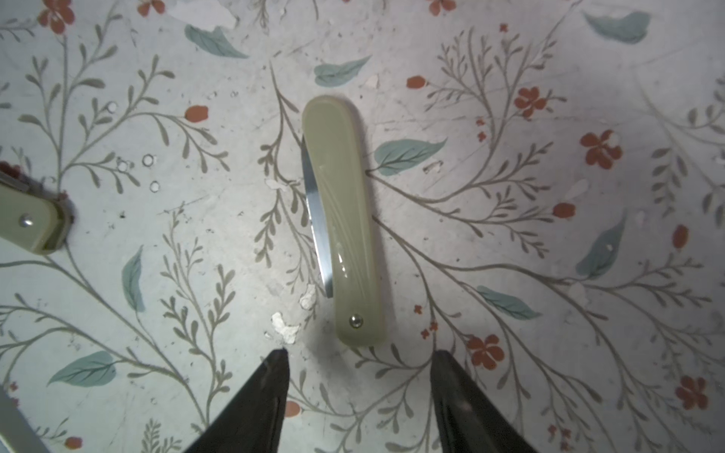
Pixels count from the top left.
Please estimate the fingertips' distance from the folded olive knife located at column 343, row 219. 5 centimeters
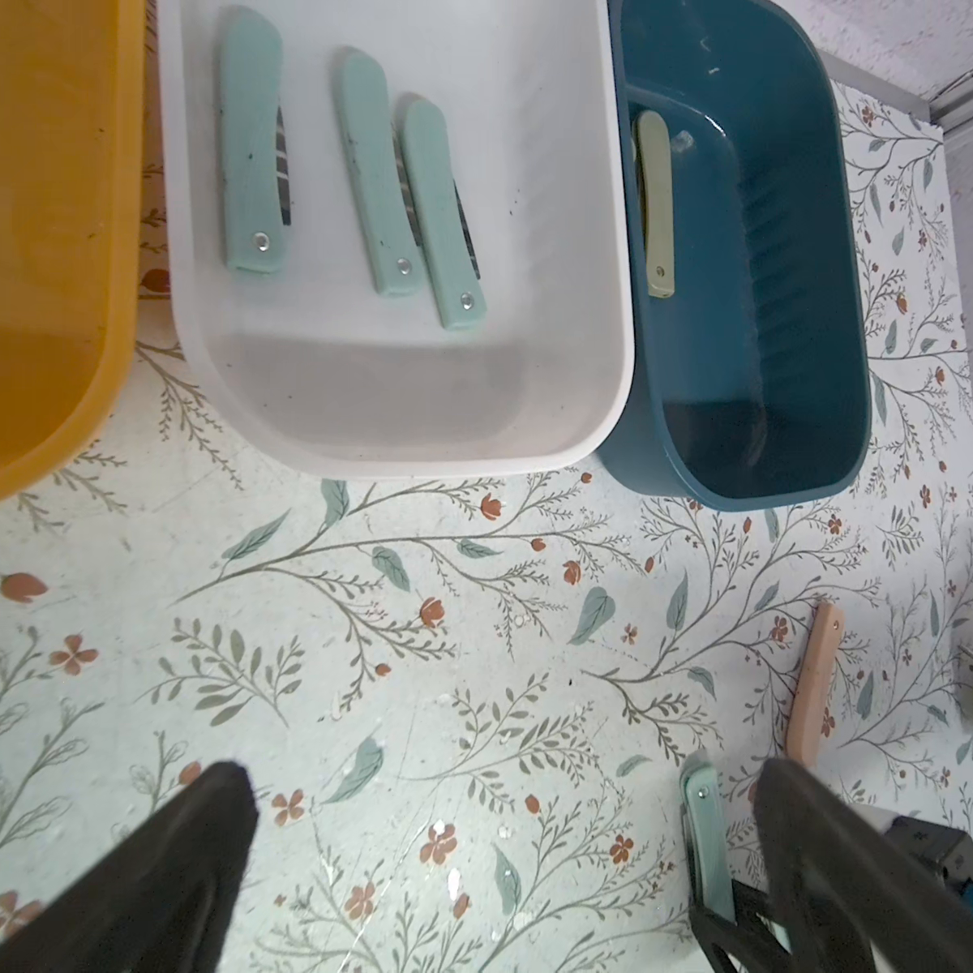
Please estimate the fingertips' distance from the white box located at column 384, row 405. 17 centimeters
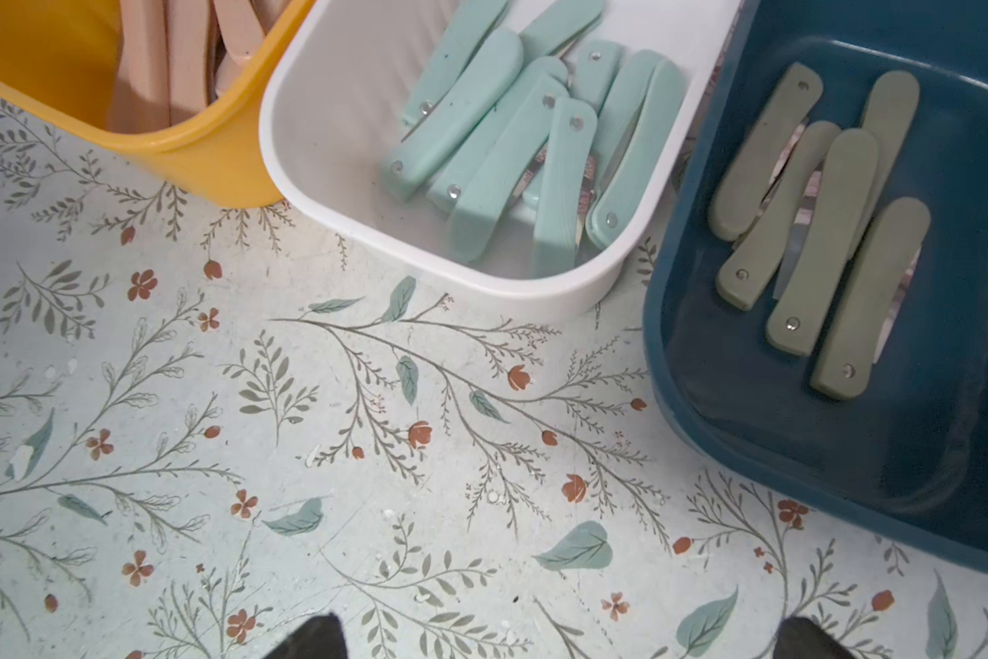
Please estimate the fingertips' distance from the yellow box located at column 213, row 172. 25 centimeters
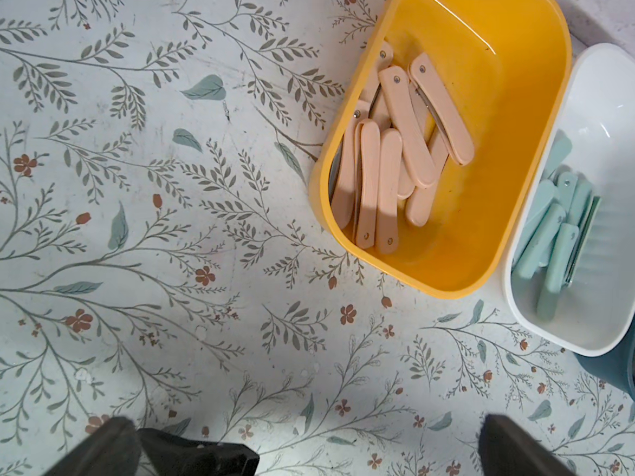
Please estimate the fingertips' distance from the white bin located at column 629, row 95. 43 centimeters
